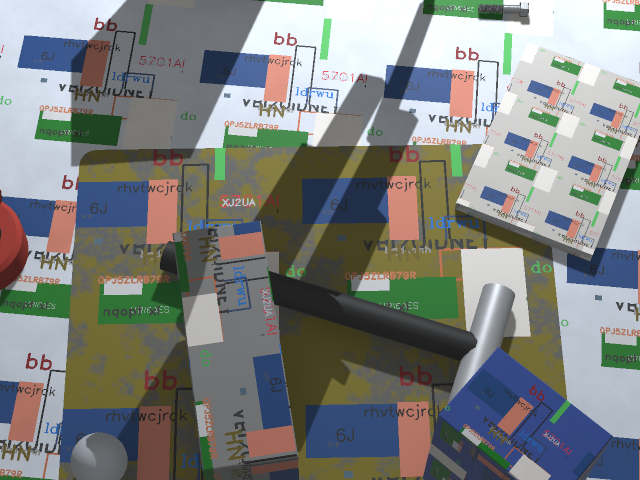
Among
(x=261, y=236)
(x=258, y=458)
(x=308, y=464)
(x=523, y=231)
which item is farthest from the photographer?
(x=523, y=231)

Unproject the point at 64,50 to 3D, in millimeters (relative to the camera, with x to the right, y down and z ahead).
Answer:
(-230, -170, 1235)

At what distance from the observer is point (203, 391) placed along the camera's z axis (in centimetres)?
86.0

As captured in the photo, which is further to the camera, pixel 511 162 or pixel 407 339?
pixel 511 162

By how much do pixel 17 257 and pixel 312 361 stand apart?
0.254 meters

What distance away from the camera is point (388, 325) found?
3.587ft

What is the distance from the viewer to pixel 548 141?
3.874ft

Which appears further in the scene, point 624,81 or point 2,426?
point 624,81

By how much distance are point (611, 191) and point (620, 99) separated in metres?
0.092

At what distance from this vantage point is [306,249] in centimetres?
114.9

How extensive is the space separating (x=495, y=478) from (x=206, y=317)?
219mm

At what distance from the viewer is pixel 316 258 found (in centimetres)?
114.5

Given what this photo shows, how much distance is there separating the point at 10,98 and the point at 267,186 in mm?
245

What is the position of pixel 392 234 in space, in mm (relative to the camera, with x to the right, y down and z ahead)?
(61, -5, 1155)

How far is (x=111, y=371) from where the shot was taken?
1.101 meters

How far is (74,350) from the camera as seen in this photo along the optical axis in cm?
110.9

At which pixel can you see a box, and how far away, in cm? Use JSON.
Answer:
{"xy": [235, 355], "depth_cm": 87.1}

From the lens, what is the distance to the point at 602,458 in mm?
1071

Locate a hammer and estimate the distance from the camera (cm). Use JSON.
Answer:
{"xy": [397, 320], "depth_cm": 109.3}
